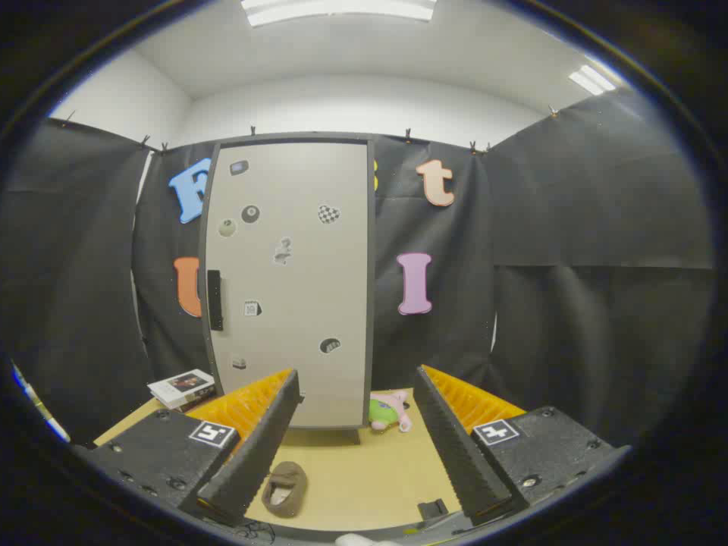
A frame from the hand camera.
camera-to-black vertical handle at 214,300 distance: 47 cm
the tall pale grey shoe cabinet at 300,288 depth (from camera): 50 cm
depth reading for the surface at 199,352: 97 cm
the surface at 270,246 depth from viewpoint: 49 cm
